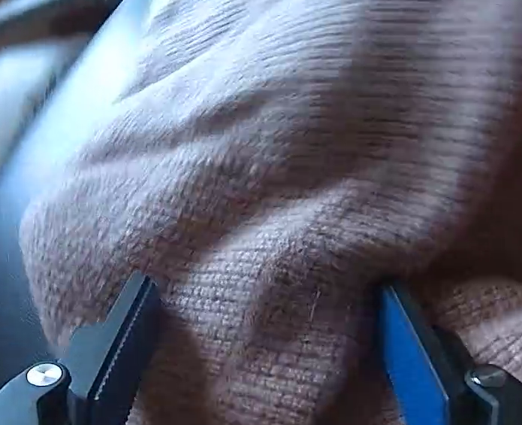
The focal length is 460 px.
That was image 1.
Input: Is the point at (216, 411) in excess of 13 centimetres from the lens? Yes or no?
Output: No.
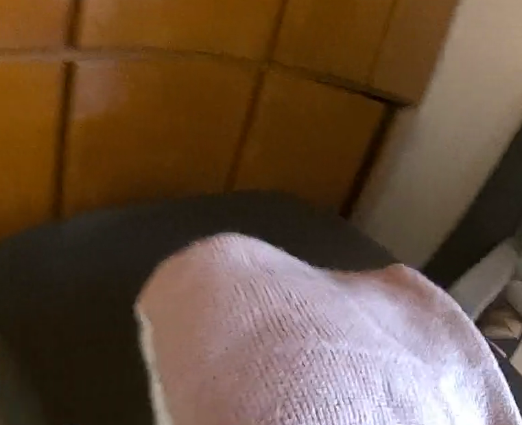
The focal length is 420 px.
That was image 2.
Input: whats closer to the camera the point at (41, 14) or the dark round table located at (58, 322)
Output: the dark round table located at (58, 322)
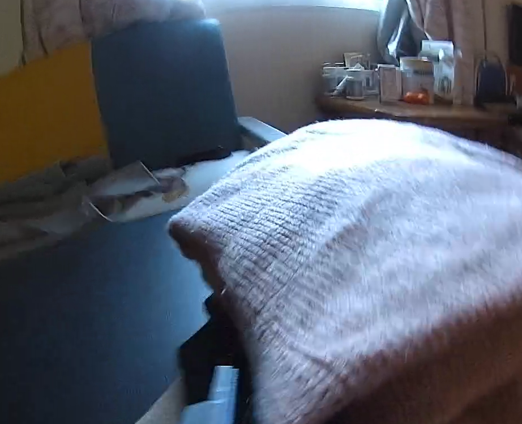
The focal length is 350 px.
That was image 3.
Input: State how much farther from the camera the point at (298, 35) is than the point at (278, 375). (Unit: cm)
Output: By about 116.3 centimetres.
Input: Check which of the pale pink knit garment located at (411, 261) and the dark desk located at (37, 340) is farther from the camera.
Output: That would be the dark desk.
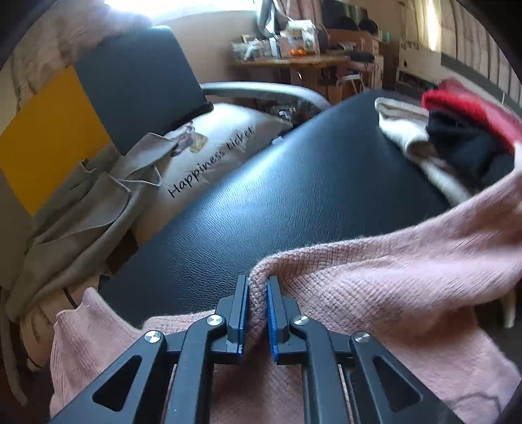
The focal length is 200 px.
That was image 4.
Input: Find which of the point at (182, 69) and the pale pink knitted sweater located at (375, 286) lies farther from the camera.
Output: The point at (182, 69) lies farther out.
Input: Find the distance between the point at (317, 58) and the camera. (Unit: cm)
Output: I'd say 70.2 centimetres.
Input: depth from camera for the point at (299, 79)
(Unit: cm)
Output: 77.1 centimetres from the camera.
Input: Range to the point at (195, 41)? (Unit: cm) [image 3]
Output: 93.8 centimetres.
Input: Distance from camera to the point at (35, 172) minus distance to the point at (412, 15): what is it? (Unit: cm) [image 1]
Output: Estimated 18.6 centimetres.
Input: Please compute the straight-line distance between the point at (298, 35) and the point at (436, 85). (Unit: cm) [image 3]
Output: approx 55.6 centimetres
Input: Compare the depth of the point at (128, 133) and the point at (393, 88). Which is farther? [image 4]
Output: It would be the point at (393, 88).
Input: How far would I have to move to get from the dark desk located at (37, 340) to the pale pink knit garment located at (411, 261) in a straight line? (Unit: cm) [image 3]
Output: 34.2 centimetres
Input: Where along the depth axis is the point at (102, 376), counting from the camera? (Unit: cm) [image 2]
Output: Close to 29.0 centimetres.
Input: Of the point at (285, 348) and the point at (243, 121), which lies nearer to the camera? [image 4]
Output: The point at (285, 348) is closer to the camera.
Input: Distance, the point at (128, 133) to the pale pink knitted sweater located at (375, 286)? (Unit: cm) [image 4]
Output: Roughly 69.4 centimetres.
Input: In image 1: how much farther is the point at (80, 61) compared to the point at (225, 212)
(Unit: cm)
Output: The gap is 24.9 centimetres.
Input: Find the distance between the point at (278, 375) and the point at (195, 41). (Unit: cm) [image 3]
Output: My estimate is 103.5 centimetres.
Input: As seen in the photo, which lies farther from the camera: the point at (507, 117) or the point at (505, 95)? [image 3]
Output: The point at (505, 95) is the more distant one.
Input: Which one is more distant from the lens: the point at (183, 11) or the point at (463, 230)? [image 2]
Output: I think the point at (463, 230).
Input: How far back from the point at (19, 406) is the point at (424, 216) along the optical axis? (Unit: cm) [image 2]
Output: I'd say 96.8 centimetres.
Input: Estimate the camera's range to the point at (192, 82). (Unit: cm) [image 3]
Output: Close to 94.9 centimetres.
